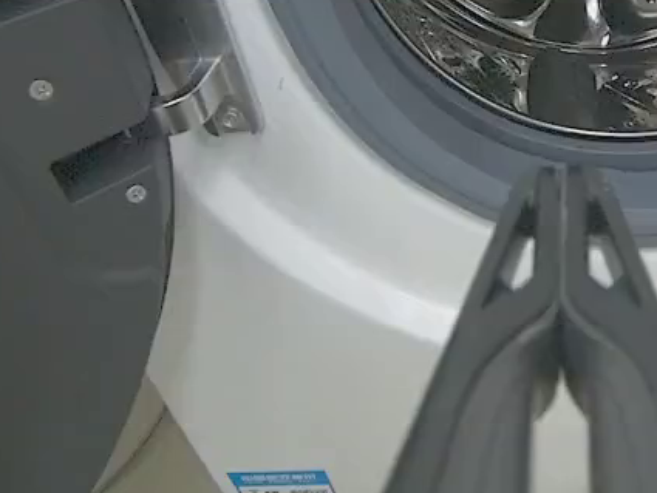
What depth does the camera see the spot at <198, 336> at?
47.7 centimeters, roughly.

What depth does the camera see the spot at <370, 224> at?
41.8 centimeters, roughly.

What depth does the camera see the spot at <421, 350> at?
44.5 centimeters, roughly.

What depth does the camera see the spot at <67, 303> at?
35.3 centimeters, roughly.

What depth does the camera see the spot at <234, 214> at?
41.4 centimeters, roughly.

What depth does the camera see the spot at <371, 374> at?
47.1 centimeters, roughly.

